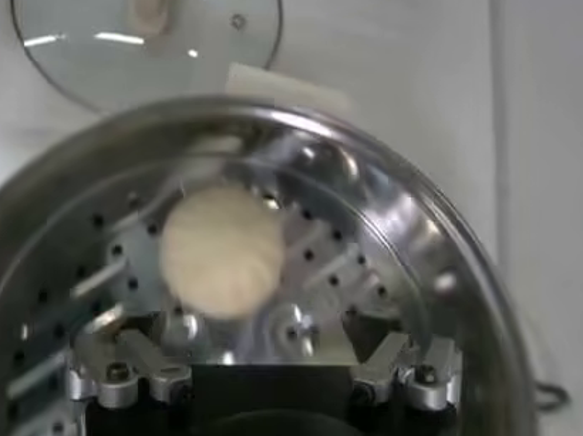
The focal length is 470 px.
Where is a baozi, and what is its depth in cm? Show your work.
Pixel: (219, 249)
Endpoints: (173, 208), (269, 295)
Span in the image = √((269 − 173)² + (295 − 208)²) = 130 px
True span ≈ 7.4 cm
Distance from the camera = focal length × true span ÷ span in the image = 470 × 7.4 ÷ 130 = 26.8 cm
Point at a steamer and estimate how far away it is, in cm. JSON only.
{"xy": [458, 289], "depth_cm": 25.0}
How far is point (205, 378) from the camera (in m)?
0.158
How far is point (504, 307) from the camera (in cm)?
23.8
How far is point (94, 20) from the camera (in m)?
0.481
